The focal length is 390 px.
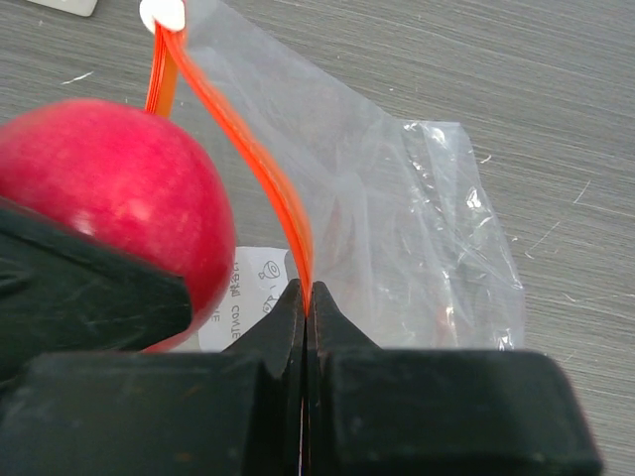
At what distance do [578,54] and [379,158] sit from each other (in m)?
0.231

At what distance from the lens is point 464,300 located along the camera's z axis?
1.020 feet

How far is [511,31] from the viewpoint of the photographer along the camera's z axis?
1.193ft

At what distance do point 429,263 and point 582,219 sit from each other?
15.0 centimetres

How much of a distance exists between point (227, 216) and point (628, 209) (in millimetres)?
384

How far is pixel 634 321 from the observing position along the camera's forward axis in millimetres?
328

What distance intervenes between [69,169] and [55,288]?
0.029 metres

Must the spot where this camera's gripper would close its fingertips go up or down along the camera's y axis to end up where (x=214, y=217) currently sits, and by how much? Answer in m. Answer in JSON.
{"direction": "up", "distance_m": 0.025}

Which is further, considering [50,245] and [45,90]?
[45,90]

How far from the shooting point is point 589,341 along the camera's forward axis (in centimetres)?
31.9

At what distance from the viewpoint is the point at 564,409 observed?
0.032 m

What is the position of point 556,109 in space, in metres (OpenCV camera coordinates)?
(0.224, -0.122, 0.354)

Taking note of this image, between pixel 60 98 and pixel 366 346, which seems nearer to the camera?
pixel 366 346

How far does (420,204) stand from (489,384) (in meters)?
0.301

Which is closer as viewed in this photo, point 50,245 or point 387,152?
point 50,245

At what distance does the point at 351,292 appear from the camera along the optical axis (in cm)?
30.3

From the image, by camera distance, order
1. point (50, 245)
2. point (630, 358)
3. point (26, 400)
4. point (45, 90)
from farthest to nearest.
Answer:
point (630, 358)
point (45, 90)
point (50, 245)
point (26, 400)

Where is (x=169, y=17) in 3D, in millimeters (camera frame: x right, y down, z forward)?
(-54, -85, 145)

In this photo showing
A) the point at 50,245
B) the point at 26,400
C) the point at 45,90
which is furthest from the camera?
the point at 45,90

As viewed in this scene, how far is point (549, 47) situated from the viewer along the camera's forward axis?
14.39 inches

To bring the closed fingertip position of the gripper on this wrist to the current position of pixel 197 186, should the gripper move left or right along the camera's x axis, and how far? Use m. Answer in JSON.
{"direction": "left", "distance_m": 0.029}

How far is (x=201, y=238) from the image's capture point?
0.103 m

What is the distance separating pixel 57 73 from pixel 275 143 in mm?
180

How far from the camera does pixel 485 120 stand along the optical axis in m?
0.344

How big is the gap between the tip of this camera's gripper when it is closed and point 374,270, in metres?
0.167

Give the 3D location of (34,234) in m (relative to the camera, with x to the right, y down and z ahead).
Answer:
(-0.052, -0.001, 0.072)

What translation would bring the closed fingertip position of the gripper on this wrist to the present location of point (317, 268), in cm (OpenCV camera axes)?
(0.7, 0.2, 15.4)
